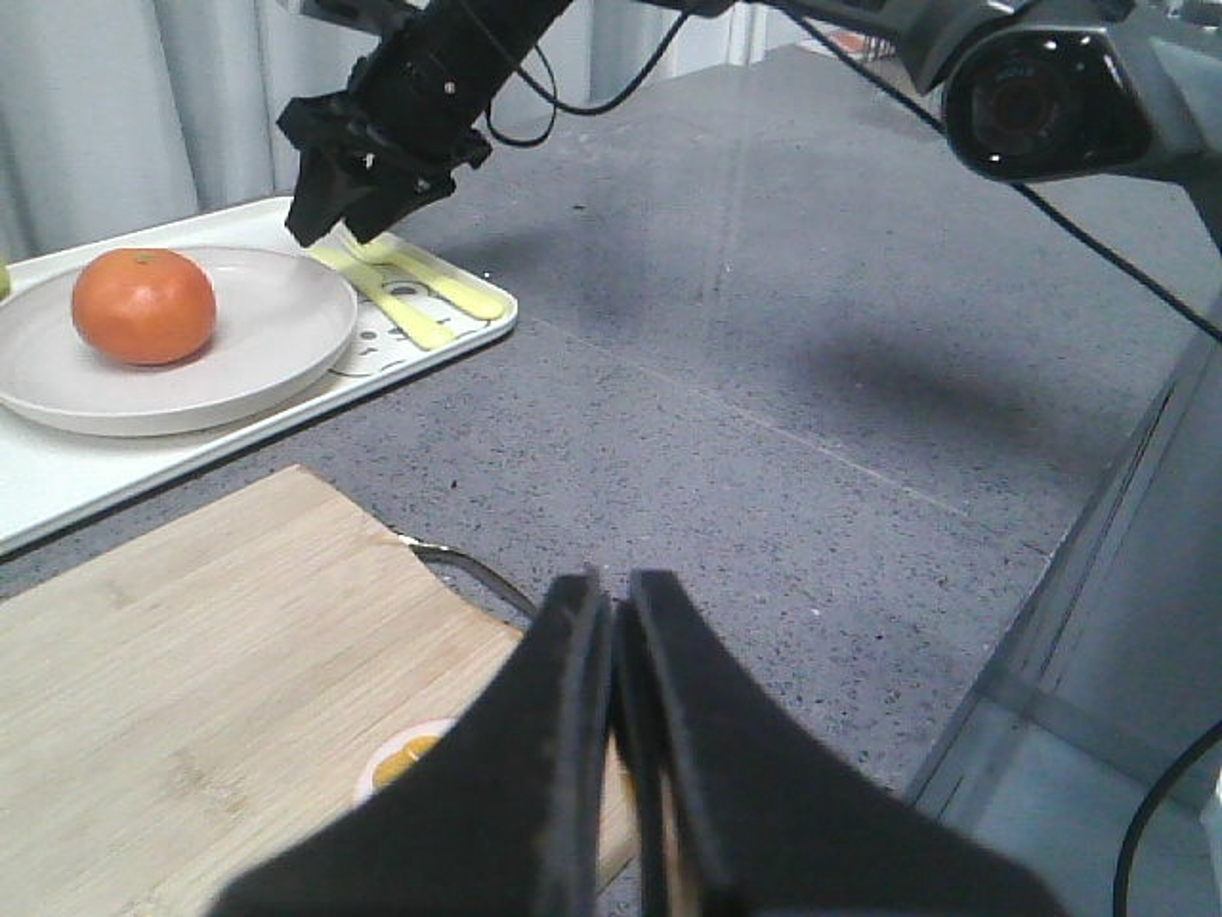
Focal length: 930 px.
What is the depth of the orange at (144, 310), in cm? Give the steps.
Physical size: about 6.3 cm
Edge pixels: (144, 249), (144, 365)
Size in pixels = 365 - 249 = 116 px
Depth = focal length * physical size / size in pixels = 930 * 6.3 / 116 = 50.5 cm
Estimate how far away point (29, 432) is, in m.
0.475
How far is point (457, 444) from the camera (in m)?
0.494
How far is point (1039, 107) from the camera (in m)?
0.367
